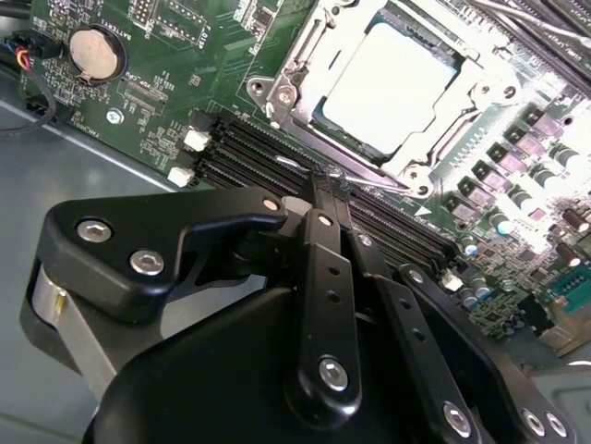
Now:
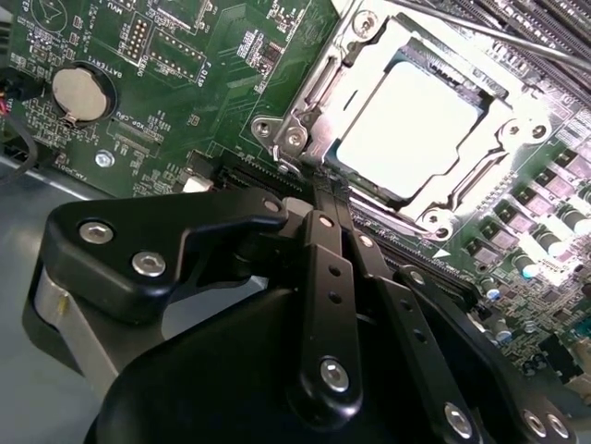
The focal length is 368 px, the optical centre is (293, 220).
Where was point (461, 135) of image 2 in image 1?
[436, 94]
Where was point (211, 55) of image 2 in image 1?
[210, 18]
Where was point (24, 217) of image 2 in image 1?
[43, 164]
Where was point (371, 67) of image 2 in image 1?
[353, 28]
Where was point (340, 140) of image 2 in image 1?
[326, 97]
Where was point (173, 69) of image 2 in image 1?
[176, 32]
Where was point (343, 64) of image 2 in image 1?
[327, 26]
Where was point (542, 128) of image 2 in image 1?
[512, 89]
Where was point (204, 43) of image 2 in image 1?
[204, 8]
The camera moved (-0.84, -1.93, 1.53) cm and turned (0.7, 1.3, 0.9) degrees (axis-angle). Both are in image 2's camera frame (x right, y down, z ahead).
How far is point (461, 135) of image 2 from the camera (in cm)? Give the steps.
Match in image 1: (436, 94)
Lens distortion: small
With the camera's turn undone = (436, 94) rotated by (-0.7, -1.3, -0.9) degrees = (424, 98)
Shift in x = 424 - 461 = -37 px
Pixels from centre = 424 - 293 = 131 px
Depth = (focal length * move right - pixels from centre * move ahead) / shift = (368 * (-0.84) - 131 * 1.53) / (-37) = (-309.12 - 200.43) / (-37) = -509.55 / (-37) = 13.8 cm
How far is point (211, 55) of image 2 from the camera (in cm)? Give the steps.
Match in image 1: (210, 18)
Lens distortion: small
With the camera's turn undone = (210, 18) rotated by (-0.7, -1.3, -0.9) degrees = (199, 24)
Shift in y = 24 - 55 = -31 px
Pixels from centre = 24 - 220 = -196 px
Depth = (focal length * move down - pixels from centre * move ahead) / shift = (368 * (-1.93) - (-196) * 1.53) / (-31) = (-710.24 - (-299.88)) / (-31) = -410.36 / (-31) = 13.2 cm
